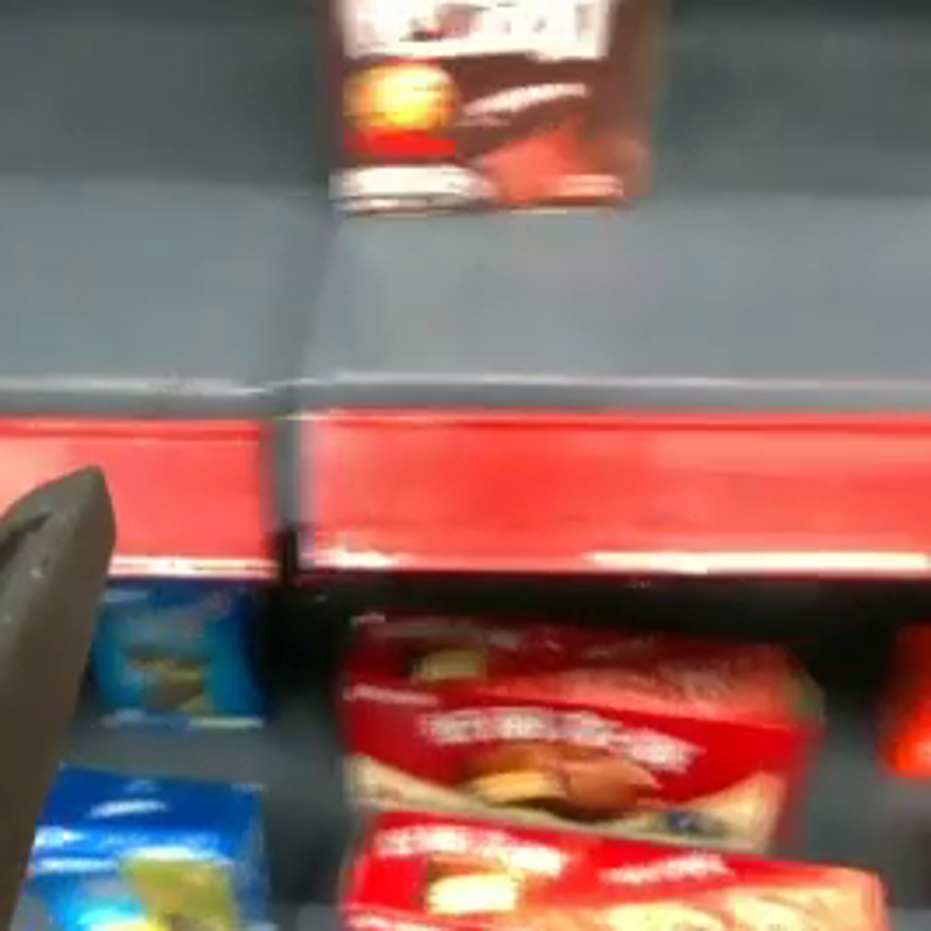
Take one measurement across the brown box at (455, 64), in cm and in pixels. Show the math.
True size ≈ 10.0 cm
Opposite edges: (327, 64), (656, 64)
Size in the image = 656 - 327 = 329 px
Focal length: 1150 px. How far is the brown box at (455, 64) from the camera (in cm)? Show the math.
Distance = focal length × true size / size in the image = 1150 × 10.0 / 329 = 35.0 cm
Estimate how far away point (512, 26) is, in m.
0.344
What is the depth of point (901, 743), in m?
0.681
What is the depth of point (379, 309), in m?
0.333
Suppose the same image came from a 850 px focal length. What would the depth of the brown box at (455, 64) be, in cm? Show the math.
Distance = focal length × true size / size in the image = 850 × 10.0 / 329 = 25.8 cm
